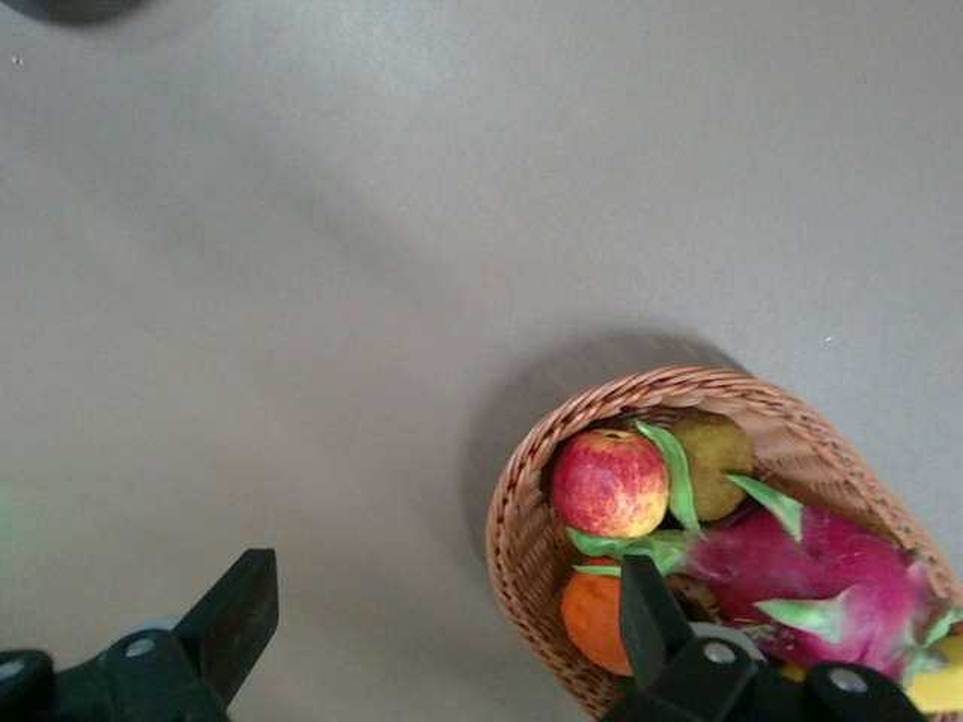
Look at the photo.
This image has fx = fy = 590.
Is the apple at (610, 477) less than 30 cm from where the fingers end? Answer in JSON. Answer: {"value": true}
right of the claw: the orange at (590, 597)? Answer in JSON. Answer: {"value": true}
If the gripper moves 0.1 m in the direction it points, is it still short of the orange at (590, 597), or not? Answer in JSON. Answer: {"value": true}
